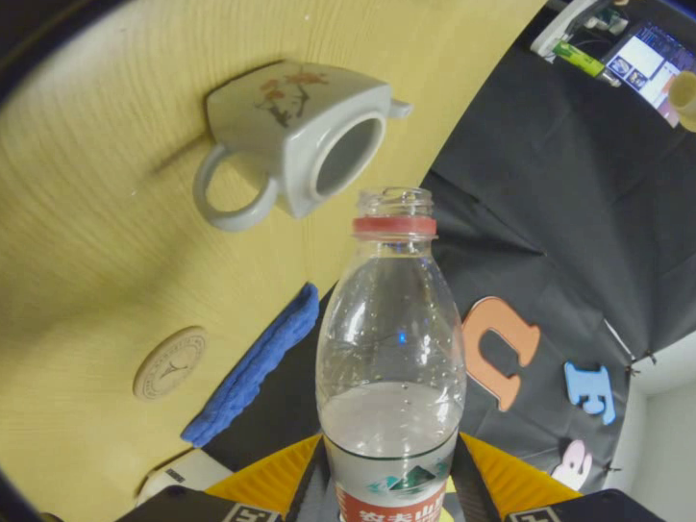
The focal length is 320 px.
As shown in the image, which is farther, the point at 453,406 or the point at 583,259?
the point at 583,259

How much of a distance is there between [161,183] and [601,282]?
1.347 m

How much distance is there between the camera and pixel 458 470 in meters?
0.098

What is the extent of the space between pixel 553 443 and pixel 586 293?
71.3 centimetres

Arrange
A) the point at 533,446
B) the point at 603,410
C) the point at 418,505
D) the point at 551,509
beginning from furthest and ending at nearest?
1. the point at 603,410
2. the point at 533,446
3. the point at 418,505
4. the point at 551,509

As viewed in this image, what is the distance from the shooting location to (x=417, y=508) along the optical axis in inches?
3.53

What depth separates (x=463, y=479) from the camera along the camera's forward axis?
88 millimetres

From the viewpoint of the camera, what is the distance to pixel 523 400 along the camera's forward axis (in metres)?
0.716

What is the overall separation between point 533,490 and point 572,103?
1.269m

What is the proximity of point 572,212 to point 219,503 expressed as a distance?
1175 millimetres

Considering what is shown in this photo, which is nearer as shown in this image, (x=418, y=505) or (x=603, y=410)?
(x=418, y=505)

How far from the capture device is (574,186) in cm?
84.8

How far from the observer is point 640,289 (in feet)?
2.756

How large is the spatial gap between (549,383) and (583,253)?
1.829 feet

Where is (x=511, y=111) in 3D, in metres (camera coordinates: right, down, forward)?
(0.538, -0.628, 0.863)

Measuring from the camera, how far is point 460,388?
10.0cm

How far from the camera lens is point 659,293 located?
2.605ft

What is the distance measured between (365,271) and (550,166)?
1079mm

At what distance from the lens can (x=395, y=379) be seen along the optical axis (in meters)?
0.094

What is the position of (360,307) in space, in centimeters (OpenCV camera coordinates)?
(0.4, 1.8, 10.3)

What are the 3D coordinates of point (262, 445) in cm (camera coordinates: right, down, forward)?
(-19.0, 40.6, 50.1)

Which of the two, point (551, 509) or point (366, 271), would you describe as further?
point (366, 271)

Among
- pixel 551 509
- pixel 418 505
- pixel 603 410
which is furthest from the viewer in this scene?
pixel 603 410
